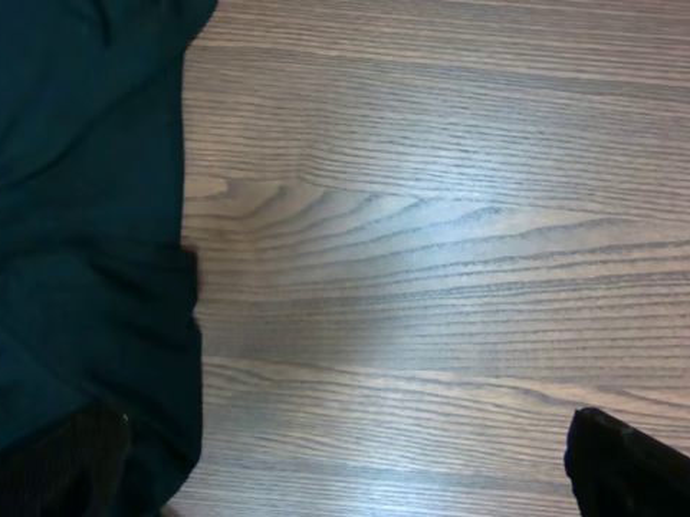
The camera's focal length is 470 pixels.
Prompt: What depth would a depth sensor at the camera report for the point at column 209, row 33 (cm)?
Response: 31.0 centimetres.

Prompt: Guess how far the point at column 347, row 230 is from the lens. [cm]
Response: 31.9 centimetres.

Prompt: How far are the point at column 633, row 128 and the point at column 13, row 73 from each other (cm)?
Response: 41.4 centimetres.

Prompt: How far away from the viewer does the point at column 600, row 267 sit (cm)?
Response: 32.2 centimetres.

Prompt: Please tell me the depth of the point at column 127, row 246 as seen from the camera. [cm]
Response: 30.8 centimetres.

Prompt: Depth estimate for the point at column 633, row 128, please. [cm]
Response: 31.6 centimetres.

